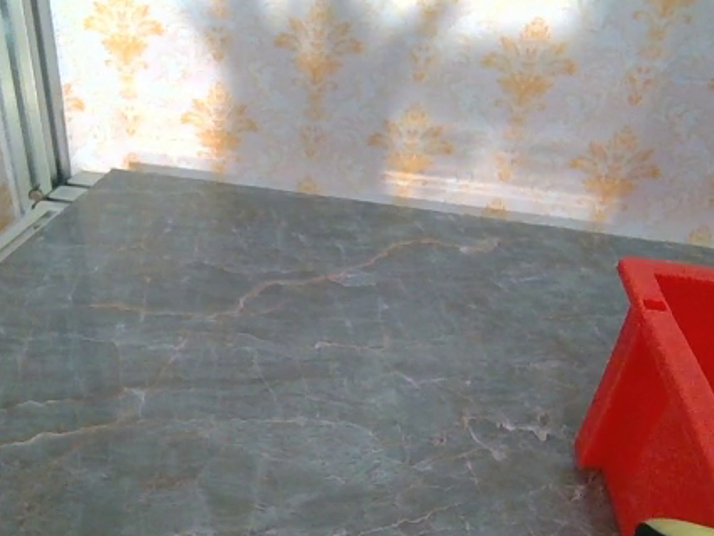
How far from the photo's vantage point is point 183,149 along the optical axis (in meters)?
0.513

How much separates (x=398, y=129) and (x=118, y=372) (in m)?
0.281

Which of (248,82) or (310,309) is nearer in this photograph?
(310,309)

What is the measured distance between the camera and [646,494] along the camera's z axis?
0.225 metres

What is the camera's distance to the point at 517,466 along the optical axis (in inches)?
10.57

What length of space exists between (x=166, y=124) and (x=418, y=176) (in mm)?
196

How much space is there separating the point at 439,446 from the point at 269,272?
0.157m

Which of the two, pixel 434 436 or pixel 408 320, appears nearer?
pixel 434 436

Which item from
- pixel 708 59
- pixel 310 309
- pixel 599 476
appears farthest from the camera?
pixel 708 59

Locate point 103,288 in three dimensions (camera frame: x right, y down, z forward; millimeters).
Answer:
(-140, 11, 351)

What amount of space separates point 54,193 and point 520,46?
351 millimetres

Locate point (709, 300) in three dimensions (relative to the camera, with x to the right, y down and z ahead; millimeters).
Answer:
(132, 13, 260)

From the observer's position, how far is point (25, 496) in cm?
22.5

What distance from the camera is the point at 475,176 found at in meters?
0.497

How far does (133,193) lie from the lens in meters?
0.460

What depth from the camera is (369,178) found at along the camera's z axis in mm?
506

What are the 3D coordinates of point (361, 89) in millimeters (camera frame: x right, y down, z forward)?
(2, -125, 476)

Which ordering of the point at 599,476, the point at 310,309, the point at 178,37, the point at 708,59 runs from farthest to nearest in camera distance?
the point at 178,37, the point at 708,59, the point at 310,309, the point at 599,476

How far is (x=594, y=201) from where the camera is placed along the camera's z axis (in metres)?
0.495

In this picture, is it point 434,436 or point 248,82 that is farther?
point 248,82

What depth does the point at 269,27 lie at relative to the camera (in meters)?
0.463

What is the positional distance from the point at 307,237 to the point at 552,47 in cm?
20.1

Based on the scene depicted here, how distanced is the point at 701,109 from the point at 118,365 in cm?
39.9
